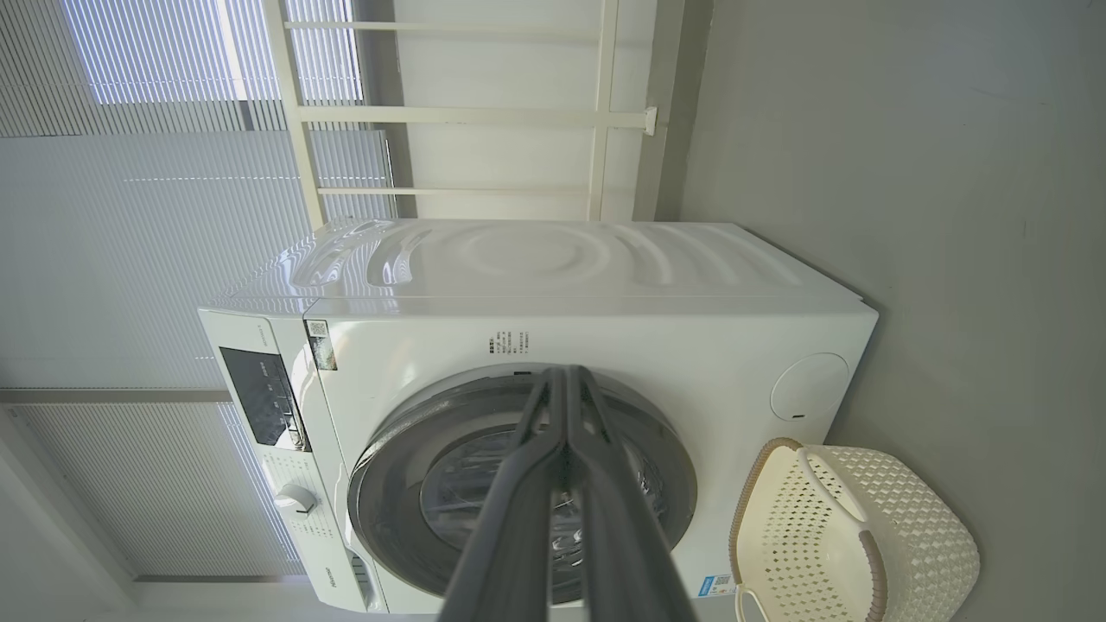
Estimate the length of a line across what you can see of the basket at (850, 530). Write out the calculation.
True size ≈ 28.5 cm
Edge pixels: (731, 530), (967, 530)
Size in pixels = 967 - 731 = 236 px
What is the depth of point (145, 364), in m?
1.31
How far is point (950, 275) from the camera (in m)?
0.42
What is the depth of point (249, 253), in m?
1.19
